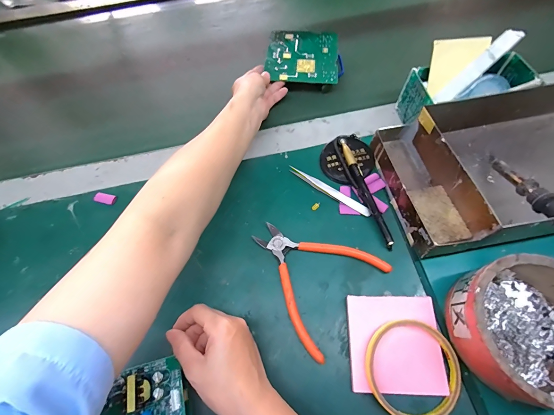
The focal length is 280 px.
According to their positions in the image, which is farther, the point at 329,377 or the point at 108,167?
the point at 108,167

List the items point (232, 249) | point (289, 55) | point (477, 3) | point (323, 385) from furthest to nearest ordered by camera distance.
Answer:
point (477, 3) > point (289, 55) > point (232, 249) > point (323, 385)

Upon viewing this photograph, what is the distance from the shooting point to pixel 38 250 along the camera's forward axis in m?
0.343

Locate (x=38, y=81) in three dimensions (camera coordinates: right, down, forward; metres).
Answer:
(-0.403, -0.214, 0.479)

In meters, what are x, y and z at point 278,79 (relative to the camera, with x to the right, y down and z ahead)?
(0.003, -0.195, 0.431)

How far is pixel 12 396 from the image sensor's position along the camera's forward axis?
0.463 ft

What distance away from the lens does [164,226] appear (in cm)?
24.3

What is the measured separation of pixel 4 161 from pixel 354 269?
51.1cm

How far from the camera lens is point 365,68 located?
1.584ft

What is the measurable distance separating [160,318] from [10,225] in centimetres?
23.9

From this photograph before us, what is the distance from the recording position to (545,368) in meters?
0.264

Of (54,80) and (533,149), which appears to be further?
(54,80)

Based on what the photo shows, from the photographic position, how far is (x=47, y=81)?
47.9 centimetres

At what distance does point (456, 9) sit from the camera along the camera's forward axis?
0.552 m

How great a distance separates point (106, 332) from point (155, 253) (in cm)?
6.4

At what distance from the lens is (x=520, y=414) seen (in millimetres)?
249

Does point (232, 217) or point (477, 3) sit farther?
point (477, 3)

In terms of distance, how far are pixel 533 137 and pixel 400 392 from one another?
0.362 metres

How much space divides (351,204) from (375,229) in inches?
1.65

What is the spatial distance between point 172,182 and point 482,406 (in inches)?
13.68

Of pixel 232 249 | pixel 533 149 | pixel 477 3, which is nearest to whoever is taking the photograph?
pixel 232 249

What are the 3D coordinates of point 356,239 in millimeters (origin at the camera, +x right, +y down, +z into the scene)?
(94, 38, 336)

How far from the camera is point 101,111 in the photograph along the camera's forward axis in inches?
17.58
